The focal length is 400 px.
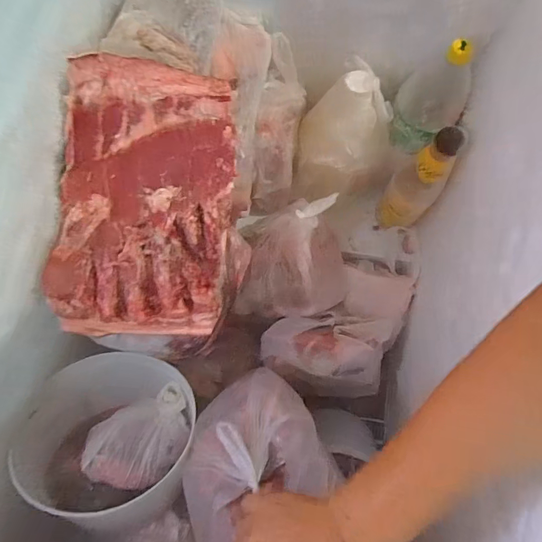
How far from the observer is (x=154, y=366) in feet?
1.860

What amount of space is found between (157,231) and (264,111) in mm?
296

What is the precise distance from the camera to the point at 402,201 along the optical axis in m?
0.679

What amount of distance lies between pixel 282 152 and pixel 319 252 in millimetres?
177

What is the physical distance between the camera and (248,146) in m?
0.538

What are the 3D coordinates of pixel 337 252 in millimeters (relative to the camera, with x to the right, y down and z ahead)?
(125, -34, 742)

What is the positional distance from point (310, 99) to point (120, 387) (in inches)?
22.41

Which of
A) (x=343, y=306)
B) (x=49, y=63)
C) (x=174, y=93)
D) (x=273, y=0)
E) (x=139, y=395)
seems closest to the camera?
(x=174, y=93)

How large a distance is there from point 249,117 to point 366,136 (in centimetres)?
20.4

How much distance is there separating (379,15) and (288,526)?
2.013 feet

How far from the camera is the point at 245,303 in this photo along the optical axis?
0.672 meters

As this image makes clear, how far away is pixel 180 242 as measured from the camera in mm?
438

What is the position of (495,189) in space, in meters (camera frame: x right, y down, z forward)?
(0.289, -0.104, 0.508)

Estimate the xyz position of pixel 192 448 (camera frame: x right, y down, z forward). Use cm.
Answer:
(-9.5, 21.4, 47.6)

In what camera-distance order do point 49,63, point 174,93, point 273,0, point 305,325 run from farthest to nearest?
point 305,325 → point 273,0 → point 49,63 → point 174,93

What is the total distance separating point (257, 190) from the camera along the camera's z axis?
68.6 centimetres

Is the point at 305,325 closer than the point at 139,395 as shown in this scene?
No

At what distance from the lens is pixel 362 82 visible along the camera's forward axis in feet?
1.868

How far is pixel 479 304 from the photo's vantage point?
50.0 centimetres

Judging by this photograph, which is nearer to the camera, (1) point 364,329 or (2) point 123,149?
(2) point 123,149

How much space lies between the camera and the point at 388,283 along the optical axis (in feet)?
2.403

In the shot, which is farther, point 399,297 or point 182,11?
point 399,297

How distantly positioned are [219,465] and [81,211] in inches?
12.80
